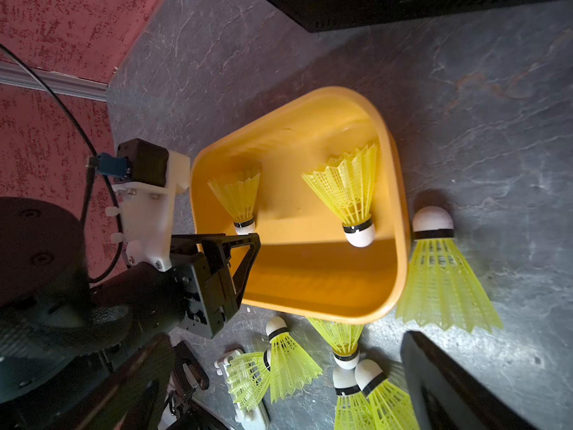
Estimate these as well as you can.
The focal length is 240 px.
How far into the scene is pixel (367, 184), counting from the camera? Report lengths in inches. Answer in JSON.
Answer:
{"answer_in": 7.7}
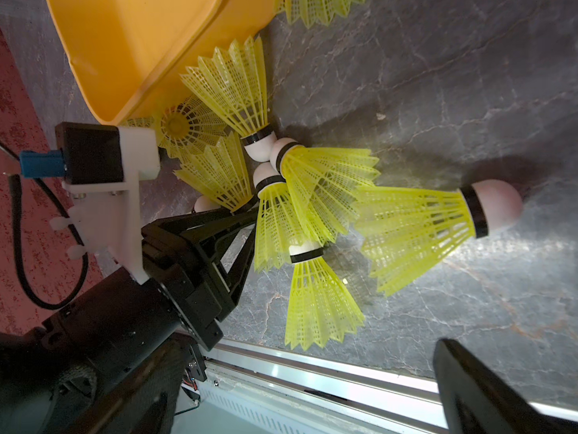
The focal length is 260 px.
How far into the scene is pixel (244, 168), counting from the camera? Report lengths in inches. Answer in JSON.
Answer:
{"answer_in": 9.8}
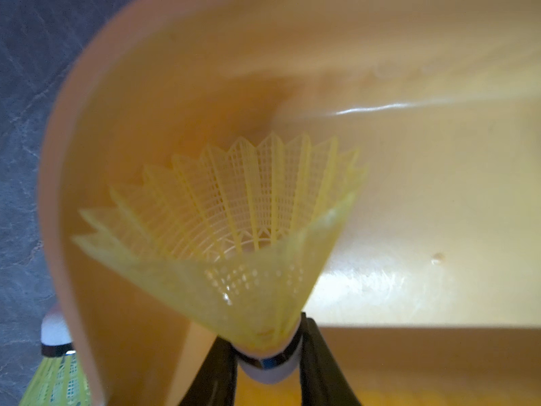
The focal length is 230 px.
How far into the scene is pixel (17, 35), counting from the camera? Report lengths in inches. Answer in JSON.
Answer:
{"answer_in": 4.1}
